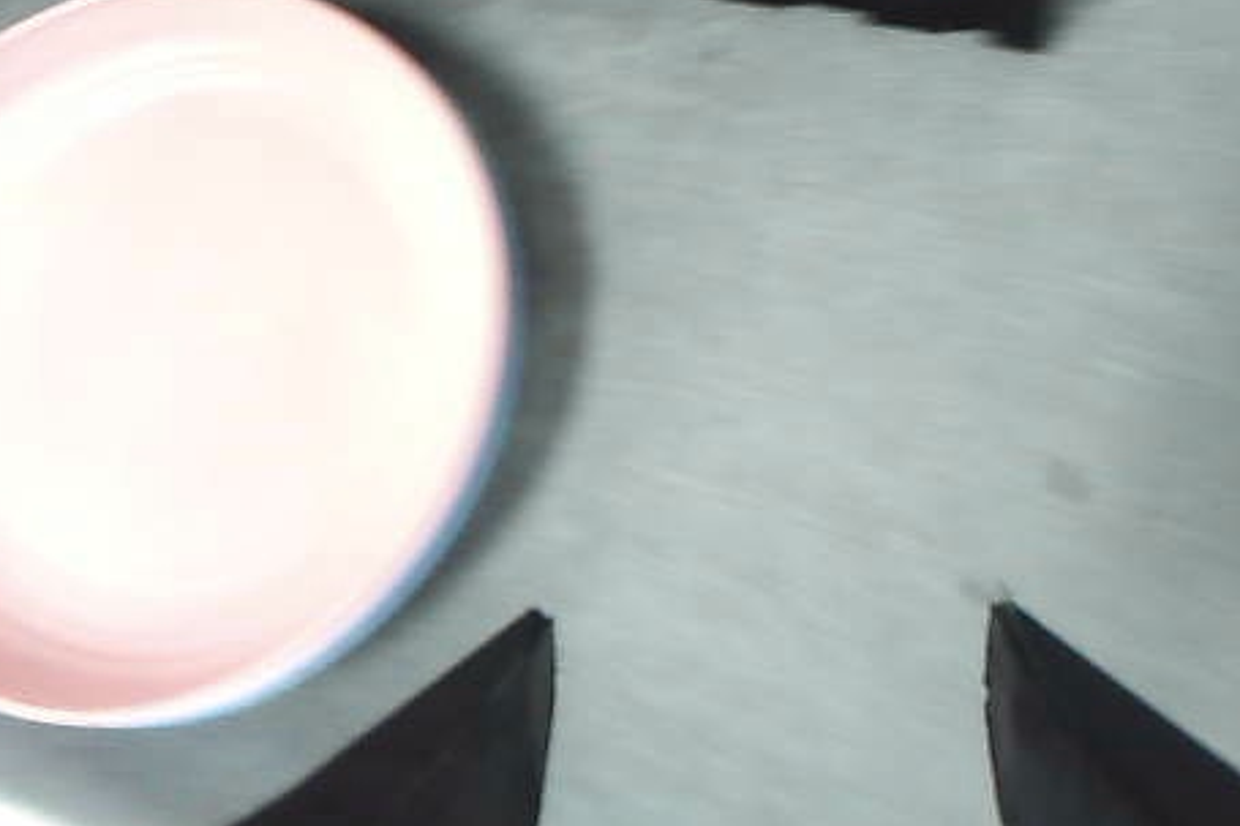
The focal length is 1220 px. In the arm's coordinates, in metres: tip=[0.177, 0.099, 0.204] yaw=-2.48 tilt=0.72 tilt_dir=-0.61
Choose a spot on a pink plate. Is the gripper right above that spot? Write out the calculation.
Pink plate: pixel (192, 263)
Spot straight below the gripper: (951, 708)
Offset right in the picture ≈ -0.209 m
Offset up in the picture ≈ 0.121 m
Picture right, in the arm's axes = (cos(yaw), sin(yaw)) = (cos(-2.48), sin(-2.48)) = (-0.789, -0.614)
Picture up, in the arm's axes = (-sin(yaw), cos(yaw)) = (0.614, -0.789)
Move = offset right * picture right + offset up * picture up = -0.209 * (-0.789, -0.614) + 0.121 * (0.614, -0.789) = (0.239, 0.033) m
Goal = tip + move = (0.177, 0.099) + (0.239, 0.033) = (0.416, 0.132) m
Length of the move = sqrt(0.239^2 + 0.033^2) = 0.241 m
Lined up (within 0.02 m)? 0.241 >= 0.02, so no
